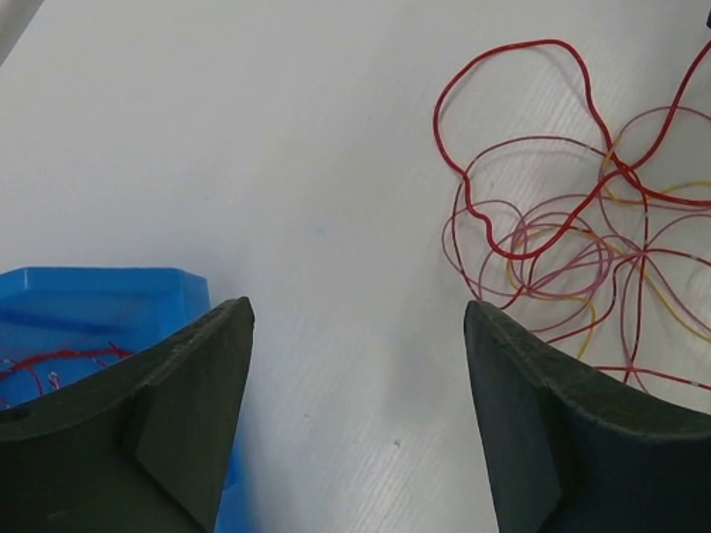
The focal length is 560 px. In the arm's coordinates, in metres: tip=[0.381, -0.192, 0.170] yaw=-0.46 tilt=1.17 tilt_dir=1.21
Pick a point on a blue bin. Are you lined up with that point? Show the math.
Blue bin: pixel (30, 311)
Spot straight below the gripper: (434, 354)
Offset right in the picture ≈ -0.170 m
Offset up in the picture ≈ 0.015 m
Picture right, in the arm's axes = (cos(yaw), sin(yaw)) = (cos(-0.46), sin(-0.46)) = (0.896, -0.444)
Picture up, in the arm's axes = (-sin(yaw), cos(yaw)) = (0.444, 0.896)
Move = offset right × picture right + offset up × picture up = -0.170 × (0.896, -0.444) + 0.015 × (0.444, 0.896) = (-0.146, 0.089) m
New position = tip + move = (0.381, -0.192) + (-0.146, 0.089) = (0.235, -0.103) m
Distance to move = √((-0.146)² + 0.089²) = 0.171 m
Lined up (within 0.02 m)? 0.171 ≥ 0.02, so no
